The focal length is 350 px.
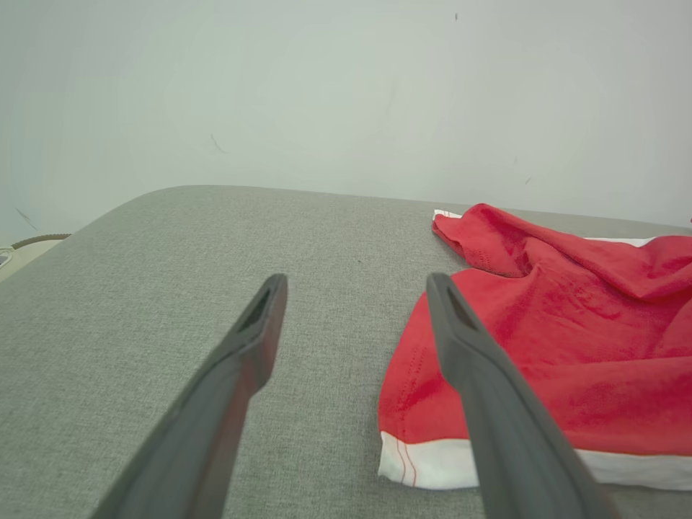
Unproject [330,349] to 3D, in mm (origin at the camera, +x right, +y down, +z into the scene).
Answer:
(-11, 57, 228)

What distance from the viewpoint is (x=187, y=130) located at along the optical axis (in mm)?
600

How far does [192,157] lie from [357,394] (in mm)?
567

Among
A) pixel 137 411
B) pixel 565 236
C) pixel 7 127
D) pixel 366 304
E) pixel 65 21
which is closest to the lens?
pixel 137 411

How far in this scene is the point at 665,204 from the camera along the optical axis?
2.008 feet

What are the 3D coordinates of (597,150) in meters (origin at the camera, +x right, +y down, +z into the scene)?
(0.425, -0.185, 0.576)

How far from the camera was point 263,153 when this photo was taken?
611 millimetres

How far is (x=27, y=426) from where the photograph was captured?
18.4 centimetres

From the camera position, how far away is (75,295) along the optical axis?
268mm

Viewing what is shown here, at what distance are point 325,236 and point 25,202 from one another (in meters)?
0.707

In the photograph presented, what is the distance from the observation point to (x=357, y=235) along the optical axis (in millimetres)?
349

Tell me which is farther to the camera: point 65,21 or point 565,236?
point 65,21

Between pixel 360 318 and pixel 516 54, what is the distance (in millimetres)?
509

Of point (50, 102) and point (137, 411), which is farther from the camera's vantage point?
point (50, 102)

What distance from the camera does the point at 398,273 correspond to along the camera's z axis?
0.968 feet

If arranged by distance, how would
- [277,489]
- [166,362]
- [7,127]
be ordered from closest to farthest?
[277,489] → [166,362] → [7,127]

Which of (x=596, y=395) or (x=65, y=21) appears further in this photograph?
(x=65, y=21)

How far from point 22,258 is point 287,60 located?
64.0 centimetres

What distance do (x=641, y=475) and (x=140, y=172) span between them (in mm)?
754

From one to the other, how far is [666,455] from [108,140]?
0.796m

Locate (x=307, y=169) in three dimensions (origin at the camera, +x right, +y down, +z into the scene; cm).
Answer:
(-7.0, -15.9, 62.0)

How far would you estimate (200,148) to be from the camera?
0.612m

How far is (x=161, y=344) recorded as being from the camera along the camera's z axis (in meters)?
0.229
